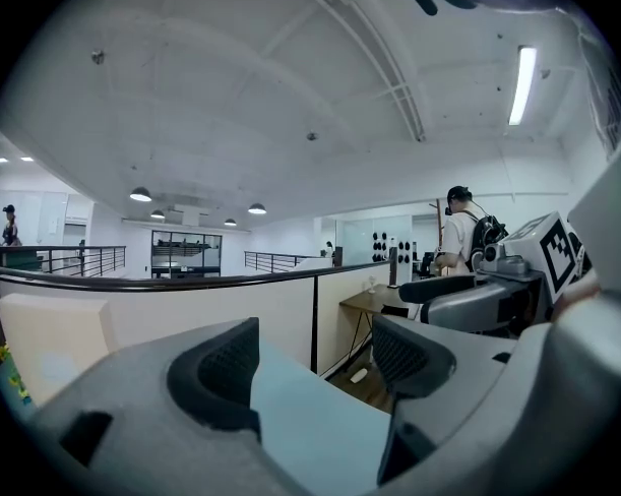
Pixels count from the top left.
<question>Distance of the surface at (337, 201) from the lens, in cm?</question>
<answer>Depth: 361.3cm.</answer>
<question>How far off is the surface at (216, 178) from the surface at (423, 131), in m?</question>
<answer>5.599m or so.</answer>
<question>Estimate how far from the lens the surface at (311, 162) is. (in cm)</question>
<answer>It's roughly 381.3cm from the lens.</answer>
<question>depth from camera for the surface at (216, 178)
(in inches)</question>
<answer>Close to 167.8in.</answer>
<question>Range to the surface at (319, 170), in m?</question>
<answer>3.938m from the camera.</answer>
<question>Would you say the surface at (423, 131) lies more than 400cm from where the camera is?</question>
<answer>no</answer>
